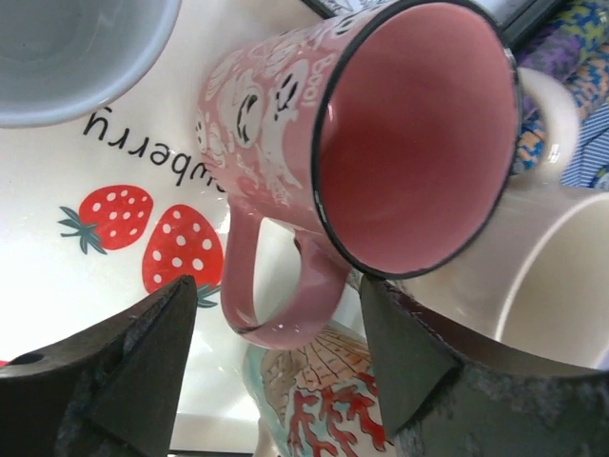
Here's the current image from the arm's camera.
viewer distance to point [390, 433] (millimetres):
112
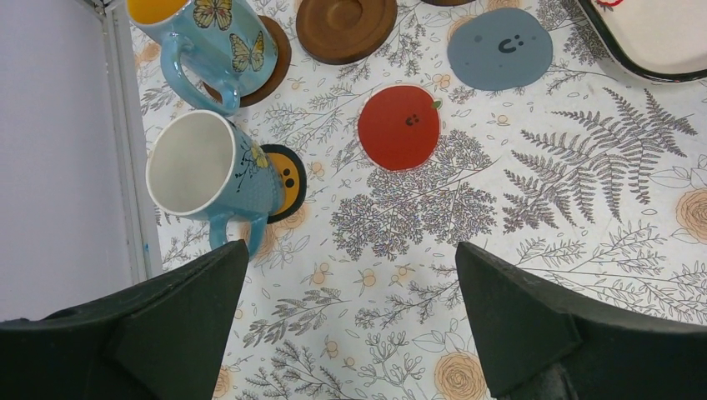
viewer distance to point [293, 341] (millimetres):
323
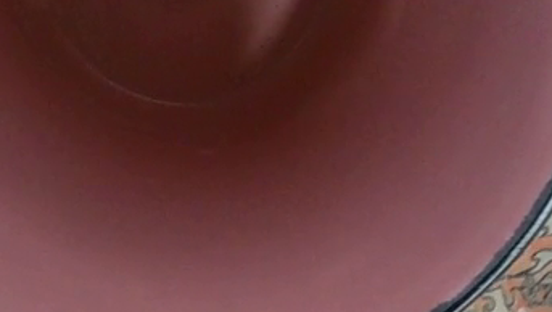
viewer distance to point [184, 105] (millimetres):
143
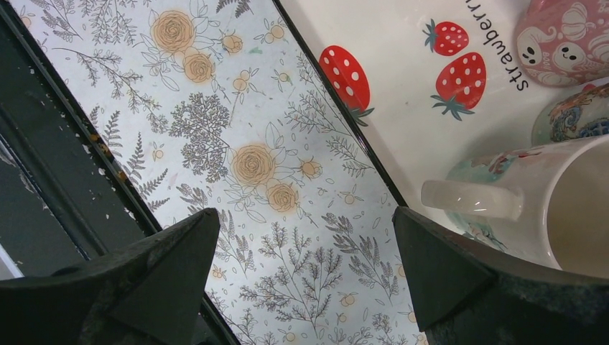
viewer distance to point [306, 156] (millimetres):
298
